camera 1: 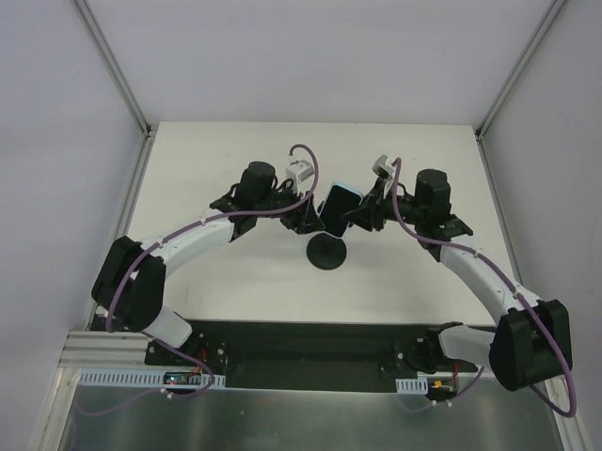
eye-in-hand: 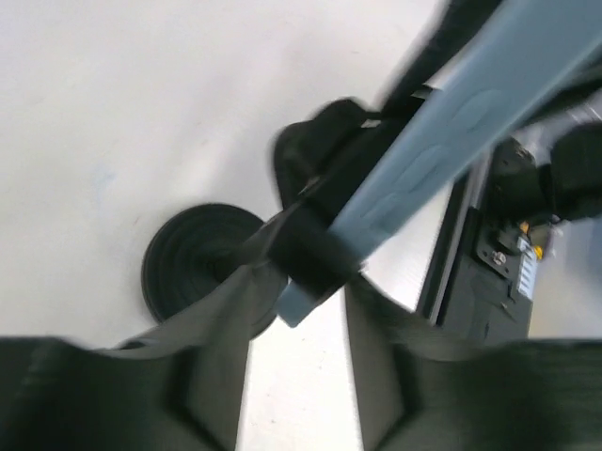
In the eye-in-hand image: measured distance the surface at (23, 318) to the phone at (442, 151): 26.5 centimeters.
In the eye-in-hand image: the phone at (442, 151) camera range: 9.1 centimeters.
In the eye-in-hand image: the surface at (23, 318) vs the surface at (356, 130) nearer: The surface at (356, 130).
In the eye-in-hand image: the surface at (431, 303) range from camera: 39.1 centimeters.
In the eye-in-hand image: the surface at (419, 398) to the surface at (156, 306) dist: 23.5 centimeters.
